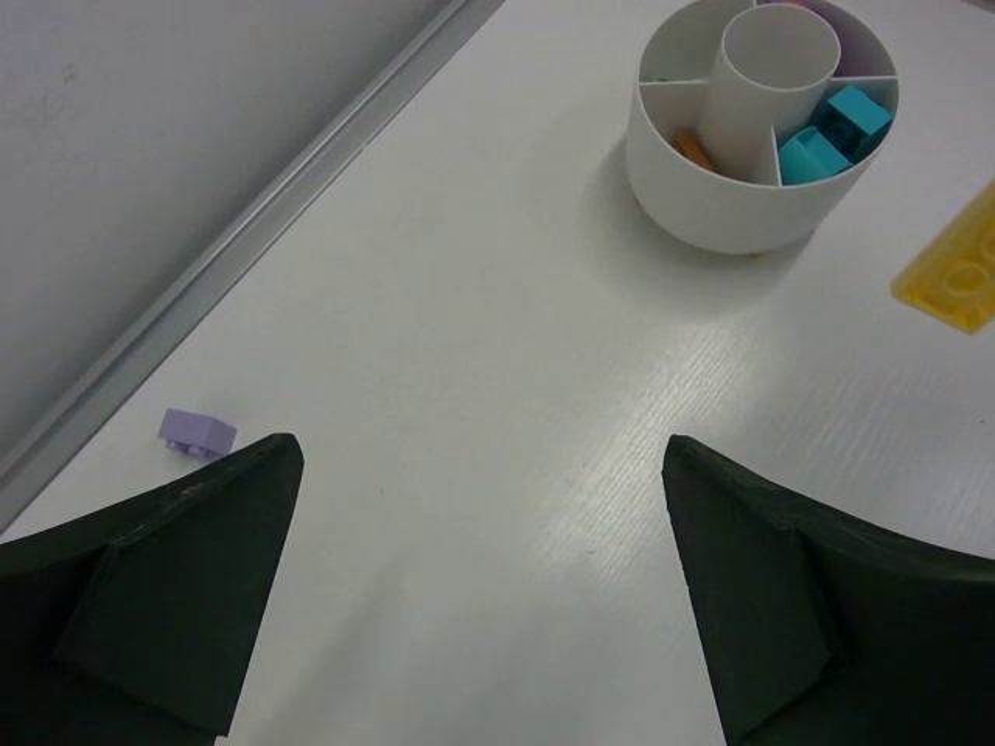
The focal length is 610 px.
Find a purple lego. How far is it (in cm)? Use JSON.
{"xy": [202, 435], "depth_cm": 36.4}
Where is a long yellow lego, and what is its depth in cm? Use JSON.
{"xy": [949, 283], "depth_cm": 39.3}
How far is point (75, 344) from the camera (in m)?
0.43
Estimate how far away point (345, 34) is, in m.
0.47
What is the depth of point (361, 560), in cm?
36.3
